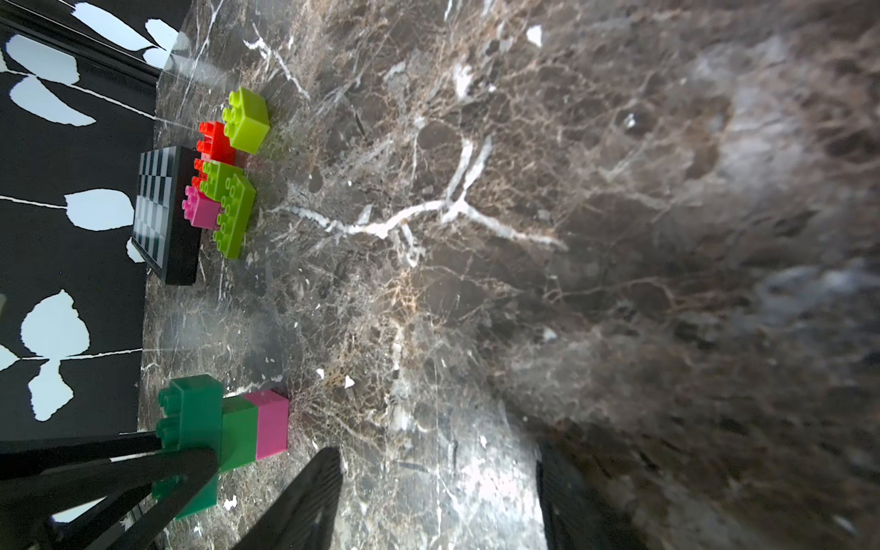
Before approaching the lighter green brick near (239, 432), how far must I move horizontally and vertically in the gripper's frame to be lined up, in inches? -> left 4.7in, then down 2.8in
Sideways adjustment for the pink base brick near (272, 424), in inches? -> left 4.2in
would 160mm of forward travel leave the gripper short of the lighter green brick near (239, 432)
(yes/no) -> no
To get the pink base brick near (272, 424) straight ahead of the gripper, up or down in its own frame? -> down
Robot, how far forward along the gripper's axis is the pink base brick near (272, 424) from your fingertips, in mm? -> 76mm
